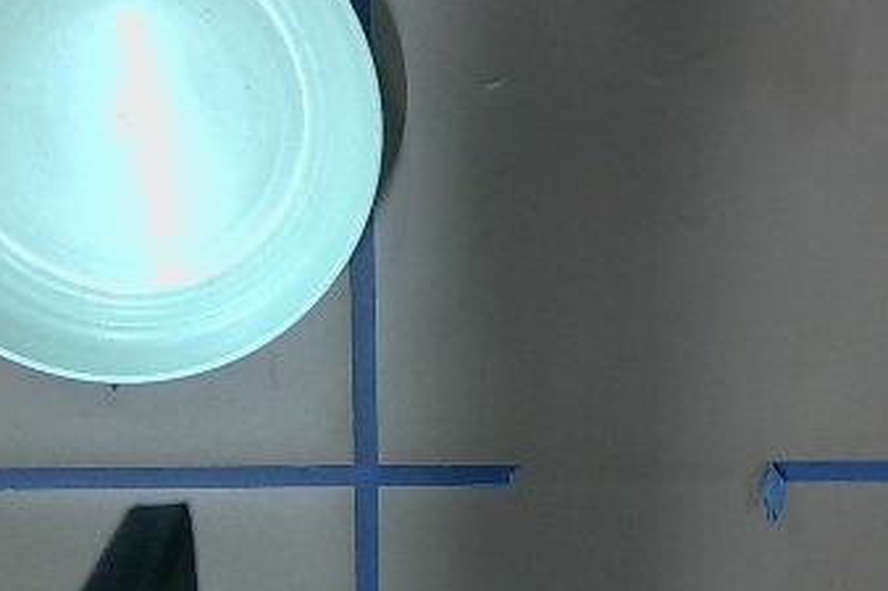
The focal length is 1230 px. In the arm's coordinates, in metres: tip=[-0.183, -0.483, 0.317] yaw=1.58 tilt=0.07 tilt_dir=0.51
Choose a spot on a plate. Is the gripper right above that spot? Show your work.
Plate: at (103, 106)
Going straight down, the gripper lands at: (492, 109)
Offset right in the image ≈ -0.146 m
Offset up in the image ≈ 0.004 m
Image right, in the arm's axes = (cos(yaw), sin(yaw)) = (cos(1.58), sin(1.58)) = (-0.009, 1.000)
Image up, in the arm's axes = (-sin(yaw), cos(yaw)) = (-1.000, -0.009)
Move = offset right × image right + offset up × image up = -0.146 × (-0.009, 1.000) + 0.004 × (-1.000, -0.009) = (-0.003, -0.146) m
Goal = tip + move = (-0.183, -0.483) + (-0.003, -0.146) = (-0.186, -0.629) m
Length of the move = √((-0.003)² + (-0.146)²) = 0.146 m
Lined up (within 0.02 m)? 0.146 ≥ 0.02, so no
